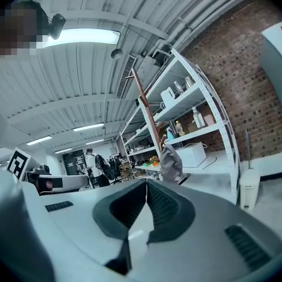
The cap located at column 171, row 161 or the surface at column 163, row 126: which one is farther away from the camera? the surface at column 163, row 126
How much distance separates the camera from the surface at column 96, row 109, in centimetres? around 270.6cm
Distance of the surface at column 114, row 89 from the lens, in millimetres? around 2131mm
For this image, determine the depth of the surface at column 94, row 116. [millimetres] around 3100mm
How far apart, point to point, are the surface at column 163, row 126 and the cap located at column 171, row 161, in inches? around 64.9in
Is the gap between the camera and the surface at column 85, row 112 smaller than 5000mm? yes
